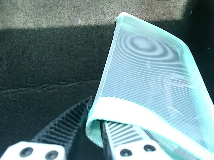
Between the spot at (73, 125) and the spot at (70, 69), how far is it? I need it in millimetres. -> approximately 169 millimetres
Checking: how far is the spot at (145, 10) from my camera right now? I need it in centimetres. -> approximately 25 centimetres
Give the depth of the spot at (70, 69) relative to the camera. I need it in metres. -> approximately 0.25 metres
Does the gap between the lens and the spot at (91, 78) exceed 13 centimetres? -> yes
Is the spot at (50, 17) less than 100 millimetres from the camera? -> no
